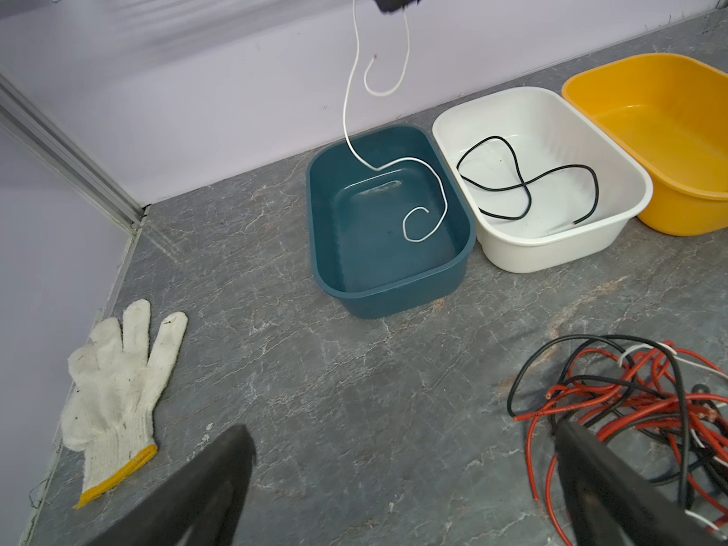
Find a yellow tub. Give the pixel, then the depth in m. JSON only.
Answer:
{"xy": [711, 213], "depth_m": 0.244}

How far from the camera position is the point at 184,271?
1.519 ft

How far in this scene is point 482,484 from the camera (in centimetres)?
22.7

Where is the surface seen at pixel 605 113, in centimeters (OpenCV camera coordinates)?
(34.6, -21.4, 40.0)

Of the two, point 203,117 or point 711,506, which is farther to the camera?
point 203,117

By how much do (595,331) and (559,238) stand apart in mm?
89

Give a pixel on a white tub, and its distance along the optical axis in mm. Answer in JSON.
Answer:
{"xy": [569, 250], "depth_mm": 273}

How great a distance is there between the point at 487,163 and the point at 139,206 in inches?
24.71

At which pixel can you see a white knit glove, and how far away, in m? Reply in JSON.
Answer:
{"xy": [115, 378], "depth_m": 0.379}

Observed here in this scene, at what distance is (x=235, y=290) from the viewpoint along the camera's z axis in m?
0.415

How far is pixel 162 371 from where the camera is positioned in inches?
14.49

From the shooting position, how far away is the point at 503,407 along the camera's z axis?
0.251 m

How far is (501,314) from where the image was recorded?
0.294 metres

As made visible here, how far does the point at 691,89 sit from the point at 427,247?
37.6cm

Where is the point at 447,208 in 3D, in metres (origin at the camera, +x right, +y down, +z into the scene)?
(0.101, -0.072, 0.359)

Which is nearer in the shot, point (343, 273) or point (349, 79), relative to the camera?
point (343, 273)

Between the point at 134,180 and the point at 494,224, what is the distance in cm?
61.9

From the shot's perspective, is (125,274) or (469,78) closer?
(125,274)

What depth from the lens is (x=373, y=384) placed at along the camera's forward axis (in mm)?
295

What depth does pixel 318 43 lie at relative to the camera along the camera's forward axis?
0.488m
